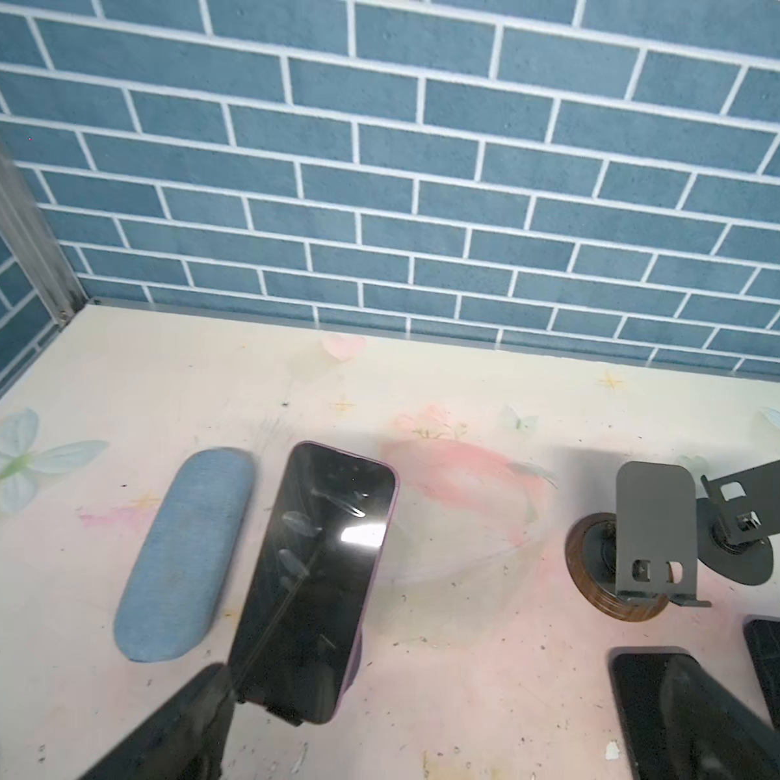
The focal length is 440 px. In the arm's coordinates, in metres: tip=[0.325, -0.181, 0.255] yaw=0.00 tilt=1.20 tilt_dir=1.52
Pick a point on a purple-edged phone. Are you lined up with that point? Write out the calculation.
Purple-edged phone: at (294, 659)
Spot straight below the gripper: below the picture
Error right in the picture ≈ -0.060 m
Error up in the picture ≈ 0.053 m
Picture right, in the arm's axes = (cos(yaw), sin(yaw)) = (cos(0.00), sin(0.00)) = (1.000, 0.000)
Picture up, in the arm's axes = (-sin(yaw), cos(yaw)) = (0.000, 1.000)
Move = error right × picture right + error up × picture up = -0.060 × (1.000, 0.000) + 0.053 × (0.000, 1.000) = (-0.060, 0.053) m
Target = tip + move = (0.325, -0.181) + (-0.060, 0.053) = (0.265, -0.128) m
Length of the move = √((-0.060)² + 0.053²) = 0.080 m
Lined up (within 0.02 m)? 0.080 ≥ 0.02, so no
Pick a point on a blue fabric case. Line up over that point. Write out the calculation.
Blue fabric case: at (164, 619)
Spot straight below the gripper: below the picture
Error right in the picture ≈ -0.158 m
Error up in the picture ≈ 0.086 m
Picture right, in the arm's axes = (cos(yaw), sin(yaw)) = (cos(0.00), sin(0.00)) = (1.000, 0.000)
Picture up, in the arm's axes = (-sin(yaw), cos(yaw)) = (0.000, 1.000)
Move = error right × picture right + error up × picture up = -0.158 × (1.000, 0.000) + 0.086 × (0.000, 1.000) = (-0.158, 0.086) m
Target = tip + move = (0.325, -0.181) + (-0.158, 0.086) = (0.167, -0.095) m
Length of the move = √((-0.158)² + 0.086²) = 0.180 m
Lined up before moving (within 0.02 m)? 0.180 ≥ 0.02, so no
